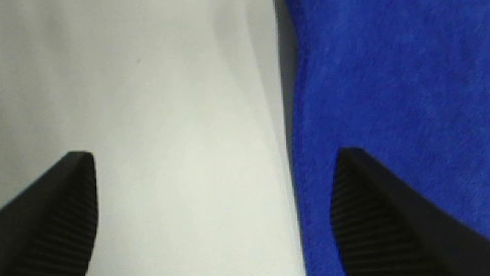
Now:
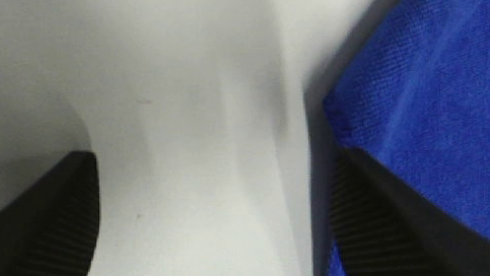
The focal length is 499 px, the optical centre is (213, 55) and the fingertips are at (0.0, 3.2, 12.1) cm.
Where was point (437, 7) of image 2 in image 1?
out of view
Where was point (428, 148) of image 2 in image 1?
[388, 40]
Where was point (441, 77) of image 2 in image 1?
out of view
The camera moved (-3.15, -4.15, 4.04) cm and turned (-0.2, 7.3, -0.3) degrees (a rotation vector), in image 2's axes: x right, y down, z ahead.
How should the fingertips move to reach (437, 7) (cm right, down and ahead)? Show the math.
In image 1: out of view, so can't triangulate
Depth by eye ~ 15.3 cm
Right of the camera = (x - centre x) * depth / focal length = (437 - 213) * 15.3 / 499 = 6.9 cm
Down from the camera = (y - centre y) * depth / focal length = (7 - 55) * 15.3 / 499 = -1.5 cm
From the fingertips = (right, down, depth) - fingertips = (6.9, -1.5, 15.3) - (0.0, 3.2, 12.1) = (6.9, -4.7, 3.2) cm
Between the fingers? no
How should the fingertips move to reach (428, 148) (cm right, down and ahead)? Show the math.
In image 1: (388, 40)
Lens distortion: small
Corrected for the turn = (388, 40) rotated by (0.2, -7.3, 0.3) degrees = (319, 40)
Shift in x = 319 - 428 = -109 px
Pixels from centre = 319 - 213 = 106 px
Depth = (focal length * move right - pixels from centre * move ahead) / shift = (499 * (-3.15) - 106 * 4.04) / (-109) = (-1571.85 - 428.24) / (-109) = -2000.09 / (-109) = 18.3 cm
Right of the camera = (x - centre x) * depth / focal length = (428 - 213) * 18.3 / 499 = 7.9 cm
Down from the camera = (y - centre y) * depth / focal length = (148 - 55) * 18.3 / 499 = 3.4 cm
From the fingertips = (right, down, depth) - fingertips = (7.9, 3.4, 18.3) - (0.0, 3.2, 12.1) = (7.9, 0.2, 6.2) cm
Between the fingers? no
